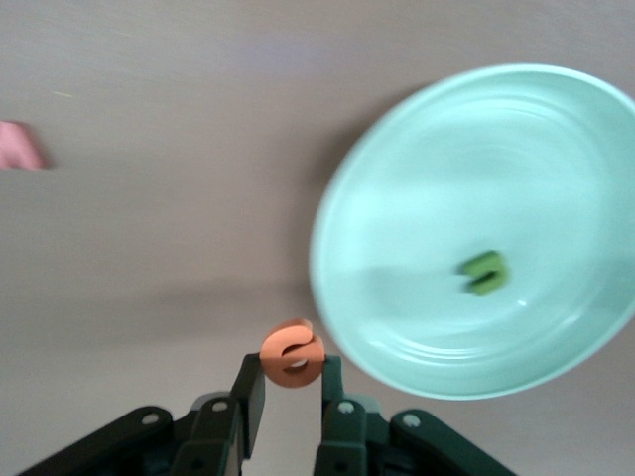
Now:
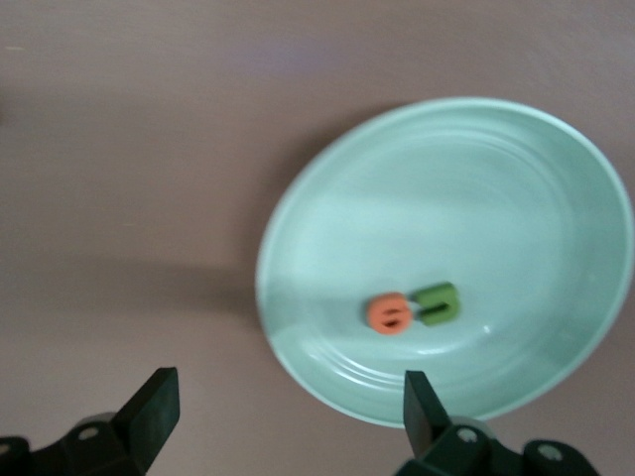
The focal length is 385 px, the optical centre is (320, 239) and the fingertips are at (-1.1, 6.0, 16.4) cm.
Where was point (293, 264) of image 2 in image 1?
[345, 255]
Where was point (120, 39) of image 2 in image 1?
[154, 69]
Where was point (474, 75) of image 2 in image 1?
[489, 46]
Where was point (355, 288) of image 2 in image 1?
[405, 270]
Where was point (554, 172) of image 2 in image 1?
[581, 125]
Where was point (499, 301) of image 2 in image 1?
[545, 261]
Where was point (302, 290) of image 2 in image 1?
[357, 280]
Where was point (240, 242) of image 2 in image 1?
[291, 242]
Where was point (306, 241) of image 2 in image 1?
[354, 231]
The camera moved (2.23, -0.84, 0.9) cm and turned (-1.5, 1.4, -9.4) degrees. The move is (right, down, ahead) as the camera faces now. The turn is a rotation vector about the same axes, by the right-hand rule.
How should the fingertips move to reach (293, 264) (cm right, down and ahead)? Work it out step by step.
Match in image 1: (345, 255)
Lens distortion: small
Without the rotation = (345, 255) rotated by (1.5, -1.4, 9.4) degrees = (333, 248)
Parallax in x = 333 - 293 = 40 px
Pixels from centre = 333 - 320 = 13 px
Depth = (focal length * move right - pixels from centre * move ahead) / parallax = (385 * 2.23 - 13 * 0.9) / 40 = (858.55 - 11.7) / 40 = 846.85 / 40 = 21.2 cm
Right of the camera = (x - centre x) * depth / focal length = (293 - 320) * 21.2 / 385 = -1.5 cm
Down from the camera = (y - centre y) * depth / focal length = (264 - 239) * 21.2 / 385 = 1.4 cm
Offset = (right, down, depth) - fingertips = (-1.5, 1.4, 21.2) - (-1.1, 6.0, 16.4) = (-0.4, -4.6, 4.8) cm
Between the fingers? no
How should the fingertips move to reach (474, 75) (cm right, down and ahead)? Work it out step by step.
Match in image 1: (489, 46)
Lens distortion: small
Without the rotation = (489, 46) rotated by (1.5, -1.4, 9.4) degrees = (510, 65)
Parallax in x = 510 - 474 = 36 px
Pixels from centre = 510 - 320 = 190 px
Depth = (focal length * move right - pixels from centre * move ahead) / parallax = (385 * 2.23 - 190 * 0.9) / 36 = (858.55 - 171) / 36 = 687.55 / 36 = 19.1 cm
Right of the camera ≈ 7.8 cm
Down from the camera ≈ -8.2 cm
Offset = (right, down, depth) - fingertips = (7.8, -8.2, 19.1) - (-1.1, 6.0, 16.4) = (8.9, -14.2, 2.7) cm
Between the fingers? no
